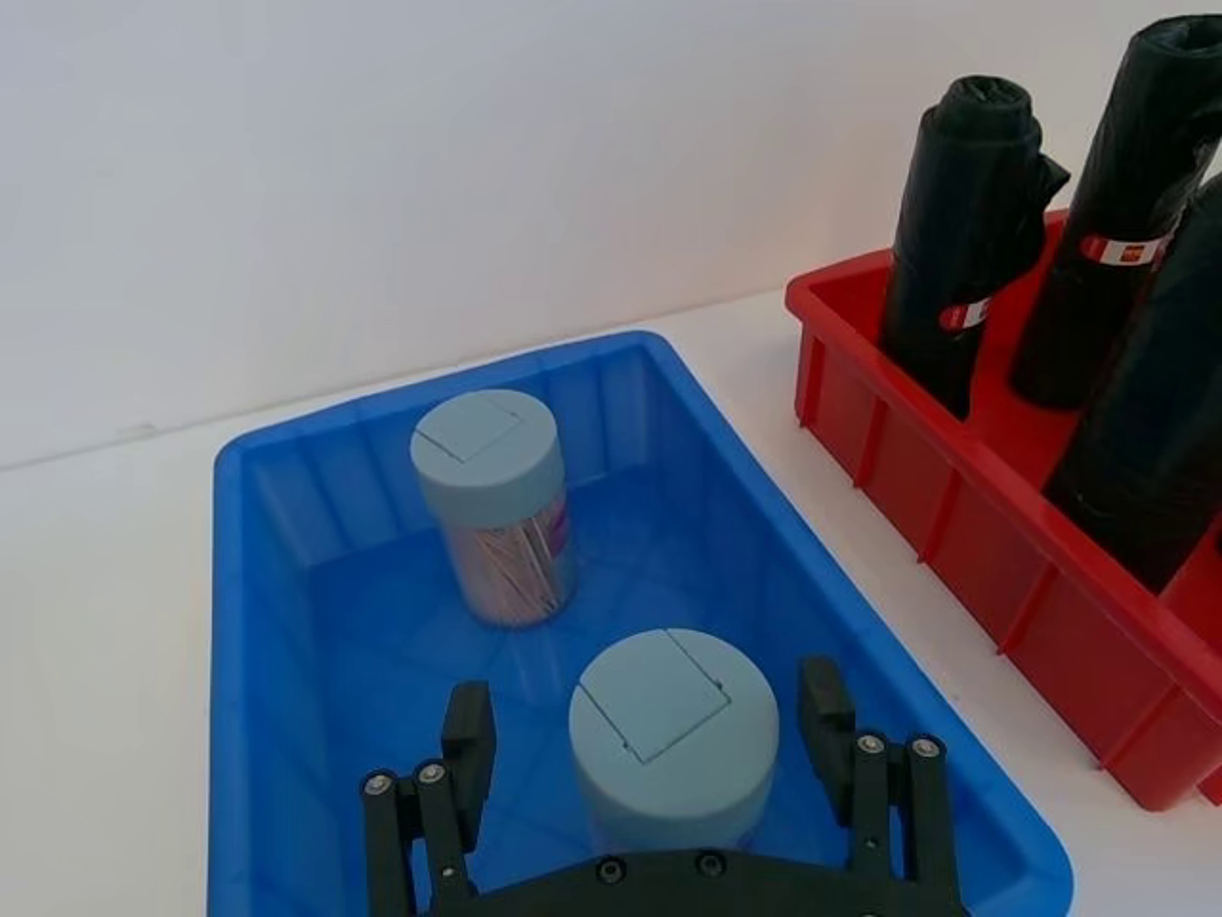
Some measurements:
(1) What is the Euclidean distance between the black cylinder at (1159, 128) and the small jar at (485, 447)? Round it.
Solution: 26 cm
(2) What's the actual width across the small jar at (485, 447)? Round it.
Solution: 4 cm
(3) What is the length of the small jar at (485, 447) at its widest or tallest, whichever is longer? Round it.
Solution: 9 cm
(4) How far into the scene is the black cylinder at (1159, 128), counting from the camera? Round it.
Solution: 27 cm
